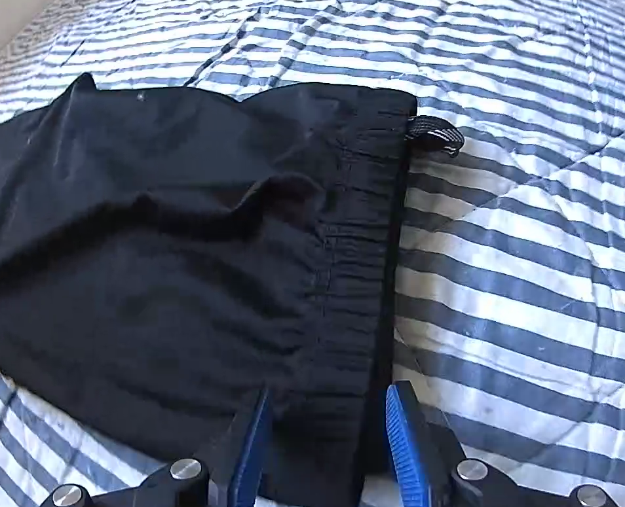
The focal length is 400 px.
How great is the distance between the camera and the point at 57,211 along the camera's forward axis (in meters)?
0.210

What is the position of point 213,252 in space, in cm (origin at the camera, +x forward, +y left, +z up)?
(18.0, 4.5, 0.1)

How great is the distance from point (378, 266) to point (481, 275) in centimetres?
4.8

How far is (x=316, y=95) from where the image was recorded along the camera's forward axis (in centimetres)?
21.3

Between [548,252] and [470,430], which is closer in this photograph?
[470,430]

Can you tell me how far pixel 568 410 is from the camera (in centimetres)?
12.6

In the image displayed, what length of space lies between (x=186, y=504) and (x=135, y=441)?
10.3cm

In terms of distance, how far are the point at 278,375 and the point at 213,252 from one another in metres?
0.066

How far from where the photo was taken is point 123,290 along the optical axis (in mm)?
180

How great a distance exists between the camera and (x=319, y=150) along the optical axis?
7.42 inches

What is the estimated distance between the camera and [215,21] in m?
0.350

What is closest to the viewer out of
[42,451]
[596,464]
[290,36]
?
[596,464]

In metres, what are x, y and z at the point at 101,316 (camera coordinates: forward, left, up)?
(0.176, 0.103, -0.028)

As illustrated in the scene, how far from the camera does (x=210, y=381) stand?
151 millimetres

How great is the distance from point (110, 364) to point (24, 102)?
1.401ft

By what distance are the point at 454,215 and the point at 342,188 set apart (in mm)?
55

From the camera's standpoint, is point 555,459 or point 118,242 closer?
point 555,459

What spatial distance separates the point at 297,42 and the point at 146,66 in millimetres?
148

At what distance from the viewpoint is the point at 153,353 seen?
0.531 feet

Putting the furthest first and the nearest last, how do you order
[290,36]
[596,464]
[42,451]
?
[290,36], [42,451], [596,464]

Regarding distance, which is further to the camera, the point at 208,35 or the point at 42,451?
the point at 208,35

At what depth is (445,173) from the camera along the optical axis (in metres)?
0.196

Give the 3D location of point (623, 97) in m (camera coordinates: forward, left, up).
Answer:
(0.206, -0.213, 0.117)
